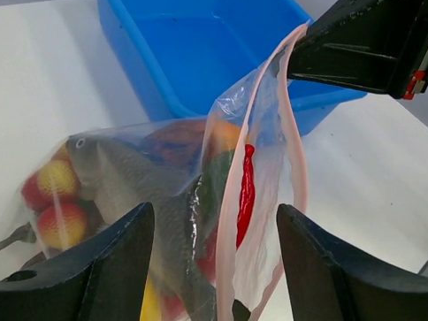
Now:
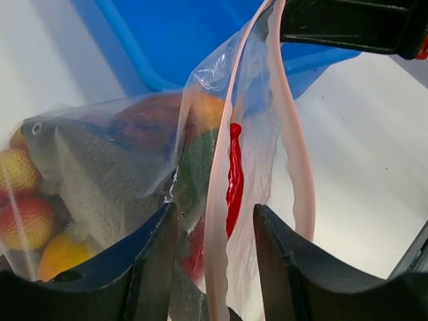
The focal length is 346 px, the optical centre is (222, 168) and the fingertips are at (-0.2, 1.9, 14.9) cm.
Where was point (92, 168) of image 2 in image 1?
[126, 177]
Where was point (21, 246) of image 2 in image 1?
[60, 243]
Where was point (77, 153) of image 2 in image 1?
[114, 164]
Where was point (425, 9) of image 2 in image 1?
[409, 59]
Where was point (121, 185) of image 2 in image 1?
[150, 193]
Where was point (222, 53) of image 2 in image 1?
[241, 86]
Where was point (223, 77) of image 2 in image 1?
[241, 106]
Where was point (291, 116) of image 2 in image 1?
[294, 136]
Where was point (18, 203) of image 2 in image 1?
[60, 206]
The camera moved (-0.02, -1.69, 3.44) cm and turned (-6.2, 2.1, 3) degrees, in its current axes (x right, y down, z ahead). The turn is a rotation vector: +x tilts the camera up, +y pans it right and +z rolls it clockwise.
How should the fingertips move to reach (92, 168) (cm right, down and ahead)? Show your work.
In image 1: (126, 177)
Lens distortion: small
With the camera's turn undone = (126, 177) rotated by (6.2, -2.1, -3) degrees = (112, 145)
Parallax in y = 145 - 168 = -23 px
Pixels from centre = 145 - 168 = -23 px
Depth = (focal length * move down - pixels from centre * move ahead) / parallax = (346 * (-1.69) - (-23) * 3.44) / (-23) = (-584.74 - (-79.12)) / (-23) = -505.62 / (-23) = 22.0 cm
Right of the camera = (x - centre x) * depth / focal length = (92 - 222) * 22.0 / 346 = -8.3 cm
Down from the camera = (y - centre y) * depth / focal length = (168 - 168) * 22.0 / 346 = 0.0 cm
Offset = (right, down, depth) - fingertips = (-8.3, 0.0, 22.0) - (-0.2, 1.9, 14.9) = (-8.1, -1.9, 7.1) cm
Between the fingers? no
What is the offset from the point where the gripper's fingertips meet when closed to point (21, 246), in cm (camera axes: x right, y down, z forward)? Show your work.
In image 1: (60, 243)
Lens distortion: small
With the camera's turn undone = (60, 243) rotated by (6.2, -2.1, -3) degrees = (51, 214)
Parallax in y = 214 - 246 = -32 px
Pixels from centre = 214 - 168 = 46 px
Depth = (focal length * move down - pixels from centre * move ahead) / parallax = (346 * (-1.69) - 46 * 3.44) / (-32) = (-584.74 - 158.24) / (-32) = -742.98 / (-32) = 23.2 cm
Right of the camera = (x - centre x) * depth / focal length = (21 - 222) * 23.2 / 346 = -13.5 cm
Down from the camera = (y - centre y) * depth / focal length = (246 - 168) * 23.2 / 346 = 5.2 cm
Offset = (right, down, depth) - fingertips = (-13.5, 5.2, 23.2) - (-0.2, 1.9, 14.9) = (-13.3, 3.3, 8.3) cm
Between the fingers? no
